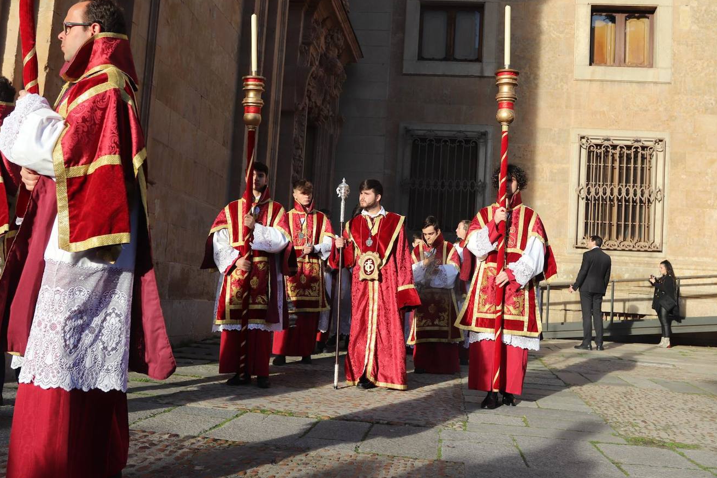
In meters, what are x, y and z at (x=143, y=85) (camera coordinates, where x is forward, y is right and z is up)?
(8.27, -2.36, 1.68)

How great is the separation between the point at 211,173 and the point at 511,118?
5.52 metres

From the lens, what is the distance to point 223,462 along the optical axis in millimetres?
3695

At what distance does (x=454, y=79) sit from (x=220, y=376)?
12121 mm

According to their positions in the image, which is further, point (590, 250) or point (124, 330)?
point (590, 250)

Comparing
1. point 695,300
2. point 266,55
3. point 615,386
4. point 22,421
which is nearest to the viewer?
point 22,421

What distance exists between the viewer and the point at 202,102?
10.1 metres

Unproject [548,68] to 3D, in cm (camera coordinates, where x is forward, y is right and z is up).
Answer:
(1726, 433, 389)

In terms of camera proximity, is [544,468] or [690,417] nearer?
[544,468]

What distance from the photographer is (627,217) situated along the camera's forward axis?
16.9 m

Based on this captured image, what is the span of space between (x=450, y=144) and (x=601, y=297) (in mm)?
5652

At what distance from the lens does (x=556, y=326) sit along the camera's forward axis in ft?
50.5

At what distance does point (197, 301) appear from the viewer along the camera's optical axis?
10.1m

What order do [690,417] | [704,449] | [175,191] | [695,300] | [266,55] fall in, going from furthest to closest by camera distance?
[695,300], [266,55], [175,191], [690,417], [704,449]

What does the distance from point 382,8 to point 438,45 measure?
155 centimetres

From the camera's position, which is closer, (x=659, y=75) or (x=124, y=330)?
(x=124, y=330)

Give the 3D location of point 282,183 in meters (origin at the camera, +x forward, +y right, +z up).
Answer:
(13.25, -1.32, 0.98)

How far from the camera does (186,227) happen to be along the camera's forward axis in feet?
32.0

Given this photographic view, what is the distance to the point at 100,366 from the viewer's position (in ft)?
9.71

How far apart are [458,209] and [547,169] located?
7.16 ft

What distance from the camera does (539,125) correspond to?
56.3 ft

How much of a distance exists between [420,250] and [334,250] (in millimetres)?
2173

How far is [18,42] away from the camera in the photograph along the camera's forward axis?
6.07m
